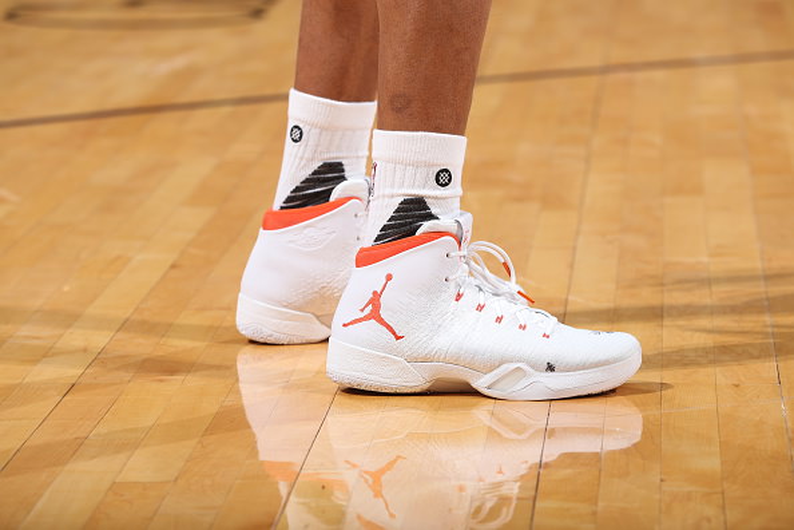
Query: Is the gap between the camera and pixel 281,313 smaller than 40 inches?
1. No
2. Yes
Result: 1
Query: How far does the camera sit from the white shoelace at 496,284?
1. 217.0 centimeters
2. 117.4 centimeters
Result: 1
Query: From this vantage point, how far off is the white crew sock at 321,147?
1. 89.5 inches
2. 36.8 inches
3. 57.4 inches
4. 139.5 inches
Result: 1
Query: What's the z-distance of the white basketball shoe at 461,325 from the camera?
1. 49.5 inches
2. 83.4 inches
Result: 2
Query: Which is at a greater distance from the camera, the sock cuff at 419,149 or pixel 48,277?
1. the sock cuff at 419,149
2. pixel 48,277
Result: 2
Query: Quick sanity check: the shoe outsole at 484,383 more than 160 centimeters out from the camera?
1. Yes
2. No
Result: 1
